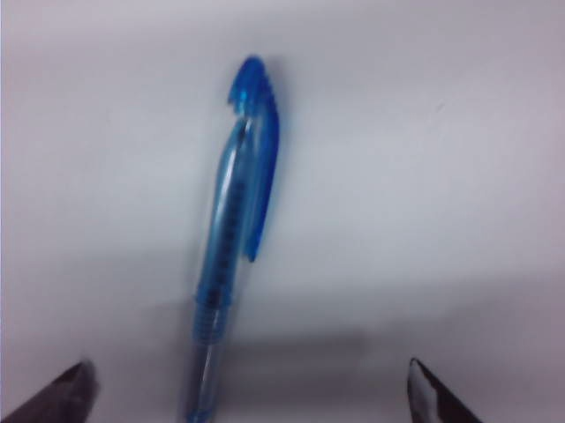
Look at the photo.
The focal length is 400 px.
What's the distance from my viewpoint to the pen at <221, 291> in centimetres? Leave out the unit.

12.1

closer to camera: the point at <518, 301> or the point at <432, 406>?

point at <432, 406>

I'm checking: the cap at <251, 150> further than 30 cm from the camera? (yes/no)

no

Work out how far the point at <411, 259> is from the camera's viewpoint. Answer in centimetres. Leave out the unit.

12.4

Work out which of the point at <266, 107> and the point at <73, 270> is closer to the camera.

point at <266, 107>

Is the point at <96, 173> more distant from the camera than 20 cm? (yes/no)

no

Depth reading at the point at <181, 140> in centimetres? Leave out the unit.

12.2

